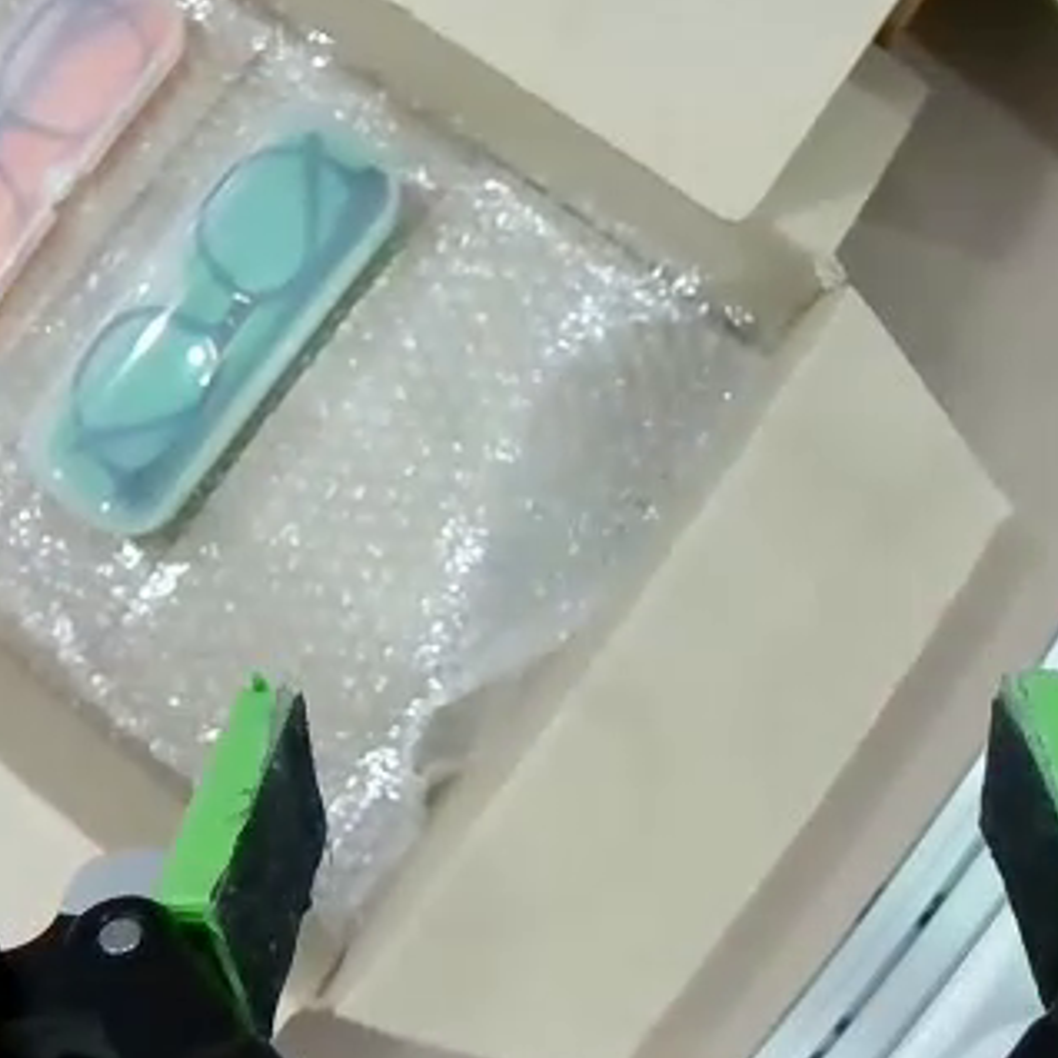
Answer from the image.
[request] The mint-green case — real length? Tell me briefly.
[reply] Somewhere around 0.159 m.
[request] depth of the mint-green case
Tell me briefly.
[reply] Roughly 0.394 m from the viewpoint.
